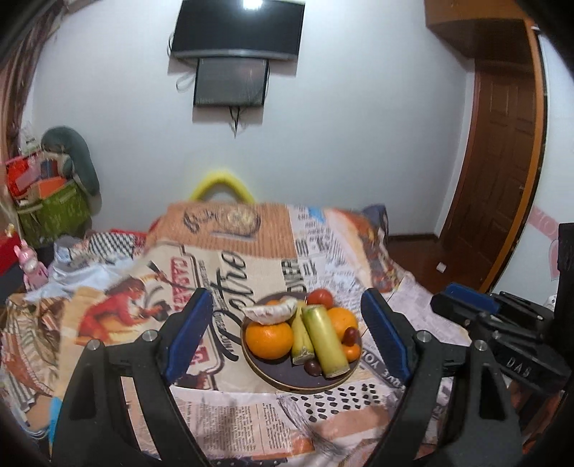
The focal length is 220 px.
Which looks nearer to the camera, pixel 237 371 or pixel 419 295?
pixel 237 371

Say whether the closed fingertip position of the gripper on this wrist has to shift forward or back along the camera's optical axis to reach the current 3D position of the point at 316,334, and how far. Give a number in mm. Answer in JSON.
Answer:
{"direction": "forward", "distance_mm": 150}

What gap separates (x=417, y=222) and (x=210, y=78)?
6.705 feet

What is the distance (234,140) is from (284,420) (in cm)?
128.8

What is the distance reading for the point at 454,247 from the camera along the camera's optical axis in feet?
5.576

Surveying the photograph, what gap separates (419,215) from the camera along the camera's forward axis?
183.7 centimetres

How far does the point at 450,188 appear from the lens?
1.718 m

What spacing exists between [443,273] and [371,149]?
3.958ft

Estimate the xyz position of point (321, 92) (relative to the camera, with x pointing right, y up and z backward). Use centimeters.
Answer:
(20.9, 84.7, -114.6)

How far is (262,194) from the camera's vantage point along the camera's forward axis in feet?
4.584

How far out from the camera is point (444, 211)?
1831 mm

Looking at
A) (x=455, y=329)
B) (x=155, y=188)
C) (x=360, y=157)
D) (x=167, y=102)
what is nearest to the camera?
(x=455, y=329)

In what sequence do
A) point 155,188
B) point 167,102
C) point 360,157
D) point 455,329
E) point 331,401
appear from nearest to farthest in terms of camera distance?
point 331,401 → point 455,329 → point 167,102 → point 155,188 → point 360,157

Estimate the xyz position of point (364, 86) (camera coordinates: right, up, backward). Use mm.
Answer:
(507, 959, -1160)

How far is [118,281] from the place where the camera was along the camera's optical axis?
32.8cm

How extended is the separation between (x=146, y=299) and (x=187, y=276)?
0.108 m

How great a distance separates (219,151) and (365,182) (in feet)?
3.373

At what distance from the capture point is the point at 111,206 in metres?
1.143

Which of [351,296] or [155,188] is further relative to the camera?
[155,188]

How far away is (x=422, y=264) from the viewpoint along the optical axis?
5.322ft

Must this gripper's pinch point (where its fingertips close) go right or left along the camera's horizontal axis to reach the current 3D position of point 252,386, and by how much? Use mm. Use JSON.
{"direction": "left", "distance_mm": 47}

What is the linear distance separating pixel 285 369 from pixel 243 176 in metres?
1.201

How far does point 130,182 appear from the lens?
1.121 meters

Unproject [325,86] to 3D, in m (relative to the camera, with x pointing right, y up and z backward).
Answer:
(0.232, 0.889, -1.128)

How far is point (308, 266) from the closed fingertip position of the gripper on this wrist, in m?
0.396

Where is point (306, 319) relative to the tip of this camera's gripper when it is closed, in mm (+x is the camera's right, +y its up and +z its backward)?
(27, -91, -168)

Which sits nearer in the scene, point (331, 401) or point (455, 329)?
point (331, 401)
